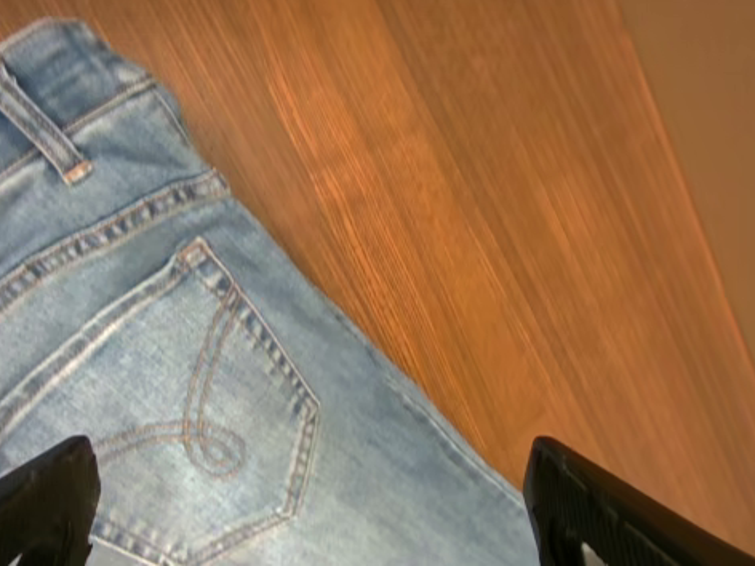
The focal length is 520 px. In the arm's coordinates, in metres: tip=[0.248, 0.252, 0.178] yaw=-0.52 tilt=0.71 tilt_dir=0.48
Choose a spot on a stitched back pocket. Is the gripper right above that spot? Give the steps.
Stitched back pocket: pixel (171, 381)
Where the gripper would land: (154, 384)
Error right in the image ≈ 0.009 m
Error up in the image ≈ 0.002 m
Image right, in the arm's axes = (cos(yaw), sin(yaw)) = (cos(-0.52), sin(-0.52)) = (0.868, -0.497)
Image up, in the arm's axes = (-sin(yaw), cos(yaw)) = (0.497, 0.868)
Move = error right × image right + error up × image up = 0.009 × (0.868, -0.497) + 0.002 × (0.497, 0.868) = (0.009, -0.003) m
Target = tip + move = (0.248, 0.252) + (0.009, -0.003) = (0.257, 0.249) m
Length of the move = √(0.009² + (-0.003)²) = 0.009 m
Lined up (within 0.02 m)? 0.009 < 0.02, so yes
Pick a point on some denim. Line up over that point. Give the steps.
Denim: pixel (53, 293)
Where the gripper would land: (154, 384)
Error right in the image ≈ -0.050 m
Error up in the image ≈ 0.045 m
Image right, in the arm's axes = (cos(yaw), sin(yaw)) = (cos(-0.52), sin(-0.52)) = (0.868, -0.497)
Image up, in the arm's axes = (-sin(yaw), cos(yaw)) = (0.497, 0.868)
Move = error right × image right + error up × image up = -0.050 × (0.868, -0.497) + 0.045 × (0.497, 0.868) = (-0.021, 0.064) m
Target = tip + move = (0.248, 0.252) + (-0.021, 0.064) = (0.227, 0.316) m
Length of the move = √((-0.021)² + 0.064²) = 0.067 m
Lined up already (within 0.02 m)? 0.067 ≥ 0.02, so no
